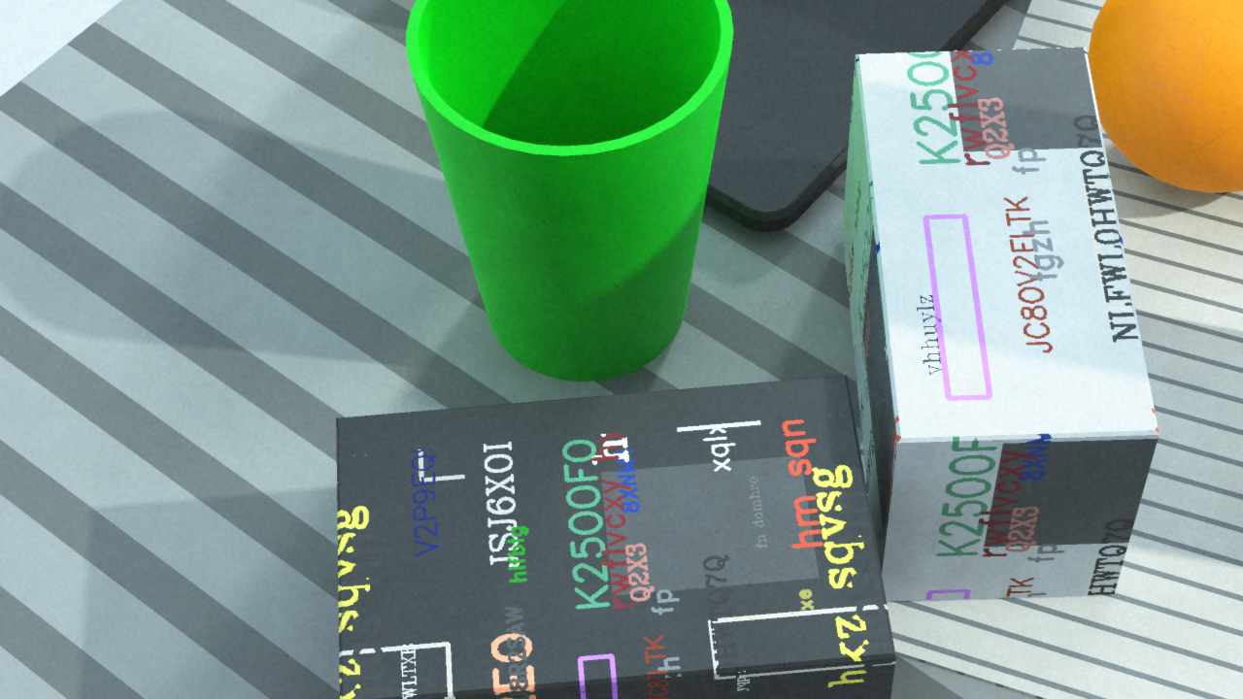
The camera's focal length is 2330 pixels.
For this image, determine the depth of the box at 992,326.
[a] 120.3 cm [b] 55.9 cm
b
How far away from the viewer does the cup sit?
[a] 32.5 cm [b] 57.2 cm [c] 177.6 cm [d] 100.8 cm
b
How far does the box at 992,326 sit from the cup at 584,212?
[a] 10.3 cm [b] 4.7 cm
a
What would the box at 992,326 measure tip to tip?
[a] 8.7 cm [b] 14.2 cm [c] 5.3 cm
b
